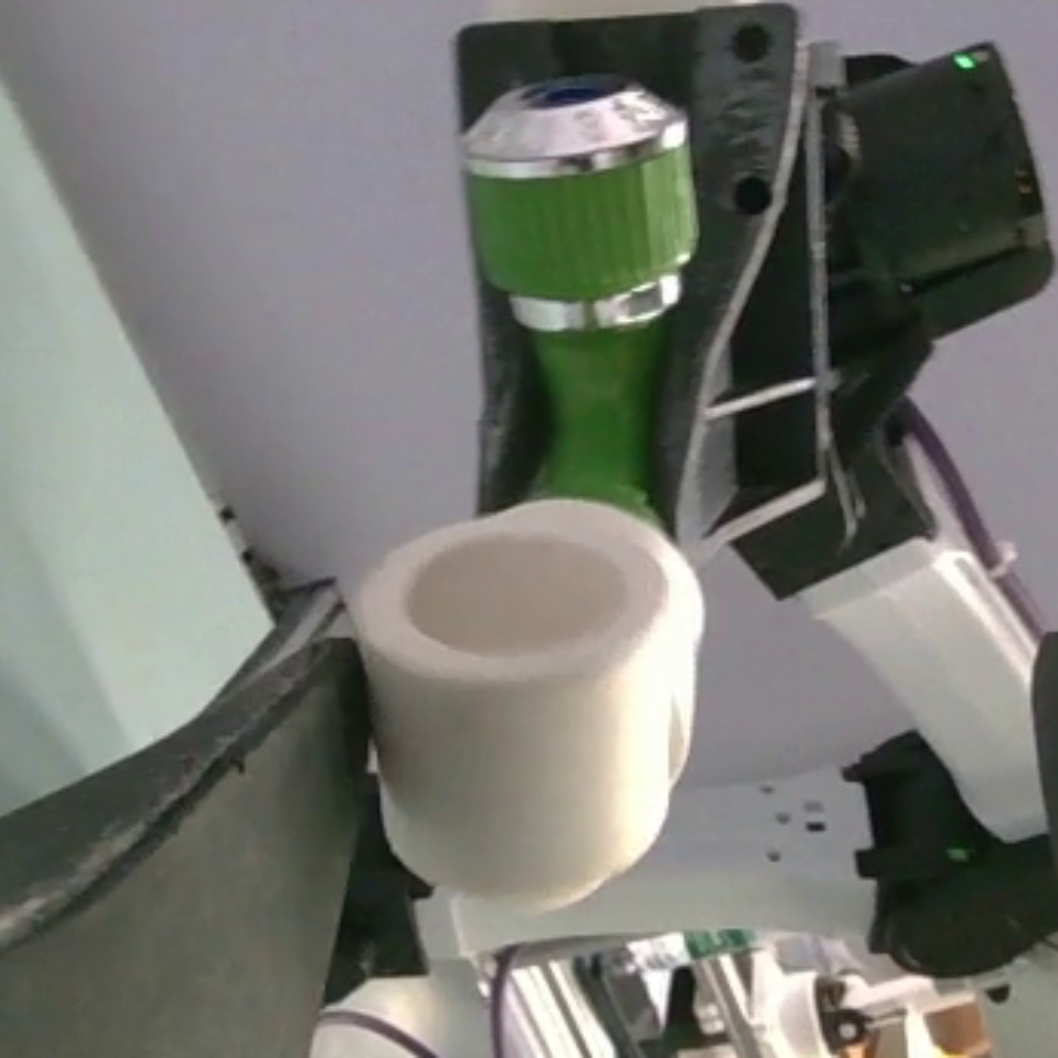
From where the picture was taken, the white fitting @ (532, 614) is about 14.8 cm away.
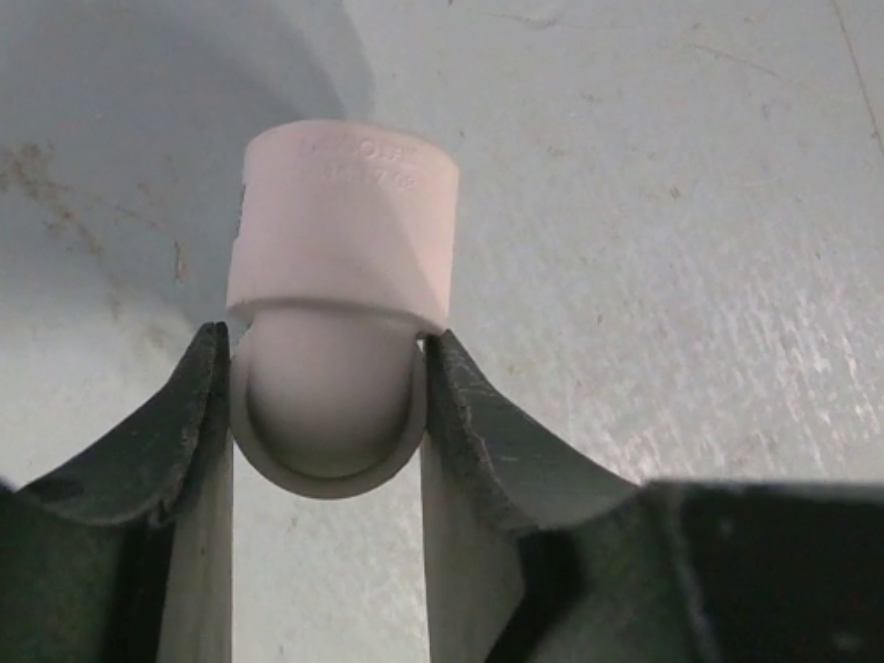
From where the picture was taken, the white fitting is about 11.5 cm away.
